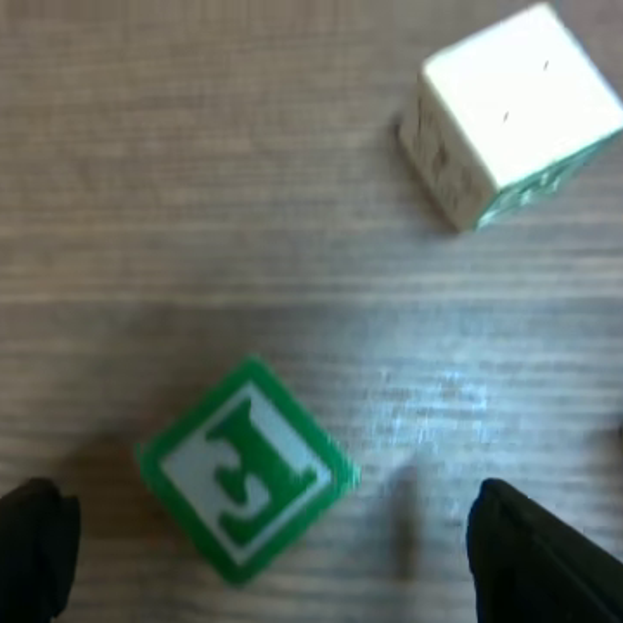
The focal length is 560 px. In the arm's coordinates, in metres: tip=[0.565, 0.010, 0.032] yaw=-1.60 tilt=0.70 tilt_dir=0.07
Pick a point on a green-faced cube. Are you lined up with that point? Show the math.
Green-faced cube: pixel (244, 468)
Where the gripper would land if it went straight down: (249, 509)
Error right in the picture ≈ 0.000 m
Error up in the picture ≈ 0.007 m
Picture right, in the arm's axes = (cos(yaw), sin(yaw)) = (cos(-1.60), sin(-1.60)) = (-0.029, -1.000)
Picture up, in the arm's axes = (-sin(yaw), cos(yaw)) = (1.000, -0.029)
Move = error right × picture right + error up × picture up = 0.000 × (-0.029, -1.000) + 0.007 × (1.000, -0.029) = (0.007, 0.000) m
New position = tip + move = (0.565, 0.010) + (0.007, 0.000) = (0.572, 0.010) m
Distance to move = √(0.007² + 0.000²) = 0.007 m
Lined up (within 0.02 m)? 0.007 < 0.02, so yes
